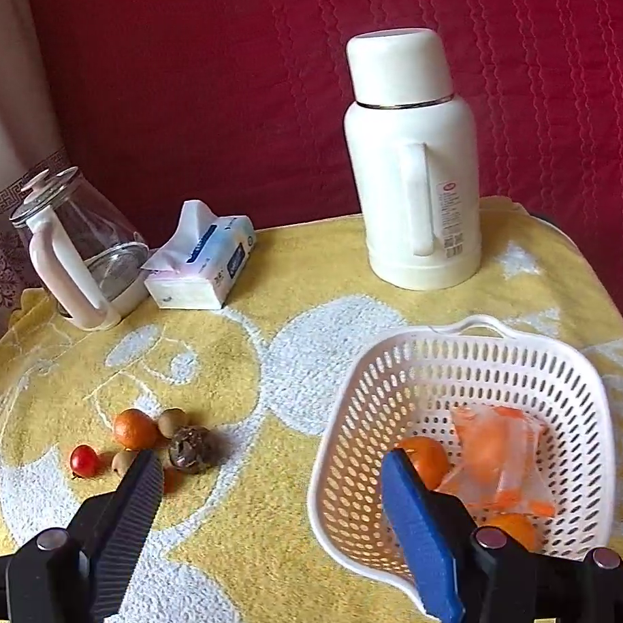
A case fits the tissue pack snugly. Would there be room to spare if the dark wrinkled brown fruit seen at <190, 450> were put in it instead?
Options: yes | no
yes

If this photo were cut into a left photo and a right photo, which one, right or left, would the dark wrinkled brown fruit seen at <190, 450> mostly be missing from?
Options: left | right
right

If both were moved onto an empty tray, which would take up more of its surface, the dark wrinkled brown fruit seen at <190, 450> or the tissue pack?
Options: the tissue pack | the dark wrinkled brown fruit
the tissue pack

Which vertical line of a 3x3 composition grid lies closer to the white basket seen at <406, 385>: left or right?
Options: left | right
right

